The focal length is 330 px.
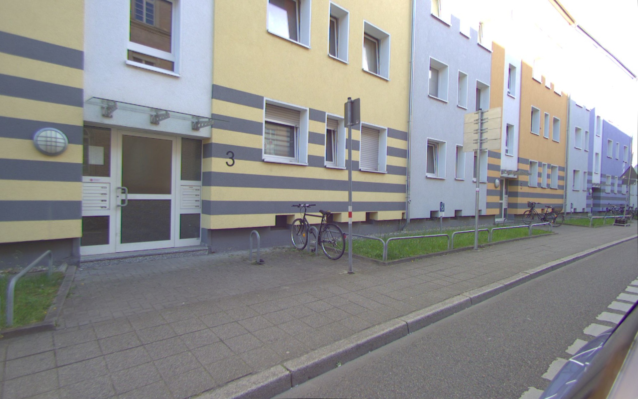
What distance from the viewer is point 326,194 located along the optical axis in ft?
28.3

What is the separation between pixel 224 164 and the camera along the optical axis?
6.70m

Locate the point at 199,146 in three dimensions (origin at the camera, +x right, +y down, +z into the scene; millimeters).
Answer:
(-2376, -978, 6789)

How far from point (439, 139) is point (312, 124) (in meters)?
6.32

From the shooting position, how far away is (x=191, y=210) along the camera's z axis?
22.0ft

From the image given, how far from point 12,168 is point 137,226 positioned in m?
1.96

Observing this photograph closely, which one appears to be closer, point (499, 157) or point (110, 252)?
point (110, 252)

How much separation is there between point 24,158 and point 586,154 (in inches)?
1152

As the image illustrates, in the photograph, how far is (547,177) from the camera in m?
19.1

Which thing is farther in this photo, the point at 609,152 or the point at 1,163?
the point at 609,152

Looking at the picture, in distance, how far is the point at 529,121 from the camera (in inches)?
668

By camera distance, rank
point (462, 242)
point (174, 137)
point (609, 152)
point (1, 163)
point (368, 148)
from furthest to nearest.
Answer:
point (609, 152) → point (368, 148) → point (462, 242) → point (174, 137) → point (1, 163)

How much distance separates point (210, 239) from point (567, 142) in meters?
23.2

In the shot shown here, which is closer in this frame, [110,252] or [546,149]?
[110,252]

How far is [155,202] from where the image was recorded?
621 centimetres

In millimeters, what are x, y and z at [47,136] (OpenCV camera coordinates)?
(-3867, -830, 4775)

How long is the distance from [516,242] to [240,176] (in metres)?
8.15

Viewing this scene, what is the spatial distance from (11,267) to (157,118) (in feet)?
9.72

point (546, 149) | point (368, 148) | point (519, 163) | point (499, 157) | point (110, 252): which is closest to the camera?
point (110, 252)

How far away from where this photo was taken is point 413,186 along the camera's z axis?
11.2 meters

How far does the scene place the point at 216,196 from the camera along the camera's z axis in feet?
21.6

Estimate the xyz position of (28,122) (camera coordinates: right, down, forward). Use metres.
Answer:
(-4.08, -1.00, 4.70)

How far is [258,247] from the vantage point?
7.31m
